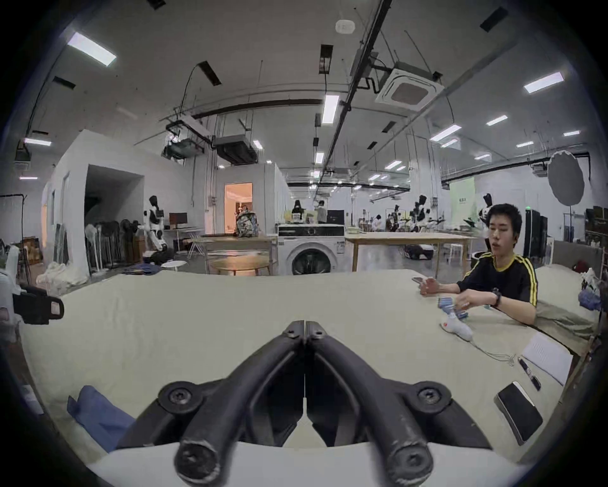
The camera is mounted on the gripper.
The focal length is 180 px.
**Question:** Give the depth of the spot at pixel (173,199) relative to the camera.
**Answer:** 476.8 cm.

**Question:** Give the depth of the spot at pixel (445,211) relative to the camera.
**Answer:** 529.2 cm.

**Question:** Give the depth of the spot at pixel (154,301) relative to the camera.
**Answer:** 57.1 cm.

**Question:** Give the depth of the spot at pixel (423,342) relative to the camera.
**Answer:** 37.3 cm.

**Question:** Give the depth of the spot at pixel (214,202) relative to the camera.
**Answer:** 615.6 cm.

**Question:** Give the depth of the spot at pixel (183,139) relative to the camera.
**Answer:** 430.9 cm.

